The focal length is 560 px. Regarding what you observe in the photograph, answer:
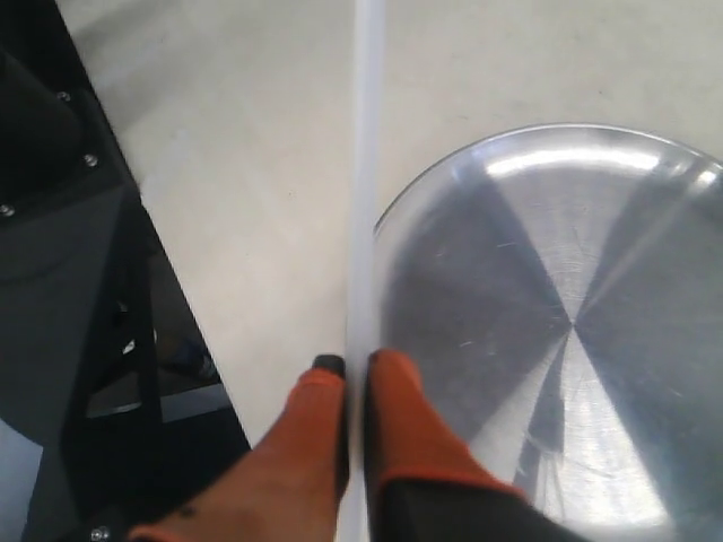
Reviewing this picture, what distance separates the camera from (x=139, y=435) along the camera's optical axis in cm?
51.7

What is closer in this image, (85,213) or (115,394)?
(85,213)

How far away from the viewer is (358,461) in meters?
0.110

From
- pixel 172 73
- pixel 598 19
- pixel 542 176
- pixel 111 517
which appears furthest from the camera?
pixel 172 73

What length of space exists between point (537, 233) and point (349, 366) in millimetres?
269

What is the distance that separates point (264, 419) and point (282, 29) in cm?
31.7

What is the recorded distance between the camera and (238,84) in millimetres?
456

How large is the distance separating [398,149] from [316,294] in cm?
12.0

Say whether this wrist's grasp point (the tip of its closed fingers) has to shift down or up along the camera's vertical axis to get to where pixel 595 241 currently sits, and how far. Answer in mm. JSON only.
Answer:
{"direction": "up", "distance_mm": 36}

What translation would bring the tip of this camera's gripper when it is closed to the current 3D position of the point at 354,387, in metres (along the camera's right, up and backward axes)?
(0.000, 0.006, 0.019)

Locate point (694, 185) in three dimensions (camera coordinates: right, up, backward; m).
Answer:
(0.200, 0.037, -0.337)

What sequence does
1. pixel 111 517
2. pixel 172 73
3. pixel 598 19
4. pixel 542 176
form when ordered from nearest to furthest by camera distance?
pixel 111 517, pixel 542 176, pixel 598 19, pixel 172 73

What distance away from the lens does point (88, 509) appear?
0.437 metres

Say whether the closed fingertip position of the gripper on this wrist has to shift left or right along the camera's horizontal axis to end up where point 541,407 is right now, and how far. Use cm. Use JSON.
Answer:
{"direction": "right", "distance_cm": 10.1}

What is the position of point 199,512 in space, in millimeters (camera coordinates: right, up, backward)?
(-18, -30, -63)

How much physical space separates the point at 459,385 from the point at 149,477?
1.095ft

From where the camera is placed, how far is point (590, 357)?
31.5 cm

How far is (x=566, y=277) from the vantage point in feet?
1.100

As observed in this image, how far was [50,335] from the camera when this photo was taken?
0.406 metres

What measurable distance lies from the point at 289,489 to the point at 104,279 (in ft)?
1.279

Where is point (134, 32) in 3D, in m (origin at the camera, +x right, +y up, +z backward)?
(-0.203, 0.195, -0.509)

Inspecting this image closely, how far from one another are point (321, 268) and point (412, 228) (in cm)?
6.7

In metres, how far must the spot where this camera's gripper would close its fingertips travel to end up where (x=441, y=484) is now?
0.051

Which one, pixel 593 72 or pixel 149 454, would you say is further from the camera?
pixel 149 454

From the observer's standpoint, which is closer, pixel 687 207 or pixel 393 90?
pixel 687 207

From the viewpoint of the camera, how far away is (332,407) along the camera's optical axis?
0.091m

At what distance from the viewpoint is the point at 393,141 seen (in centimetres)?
40.1
